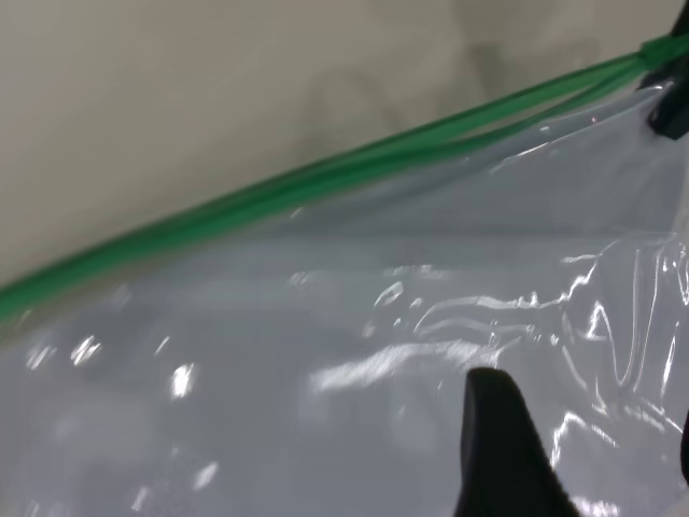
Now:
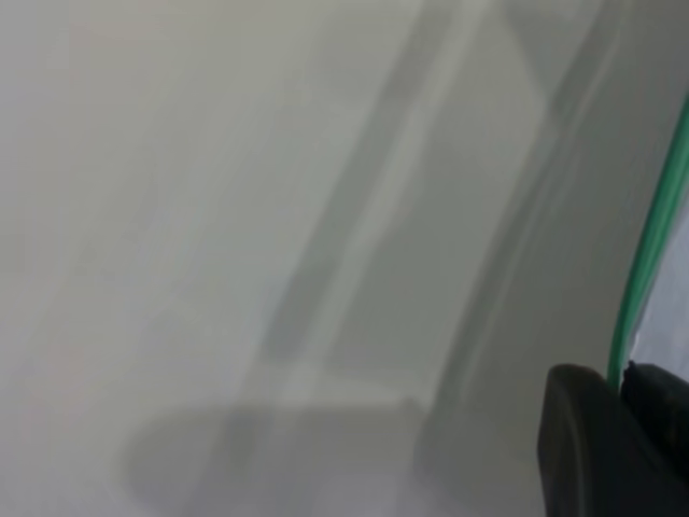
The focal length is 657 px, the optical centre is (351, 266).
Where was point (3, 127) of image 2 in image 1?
out of view
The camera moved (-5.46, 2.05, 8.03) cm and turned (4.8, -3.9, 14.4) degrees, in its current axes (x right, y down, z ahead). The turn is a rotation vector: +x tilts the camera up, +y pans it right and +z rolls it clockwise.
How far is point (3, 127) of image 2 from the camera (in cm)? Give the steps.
Same point in image 1: out of view, so can't triangulate
Depth ≈ 22.4 cm
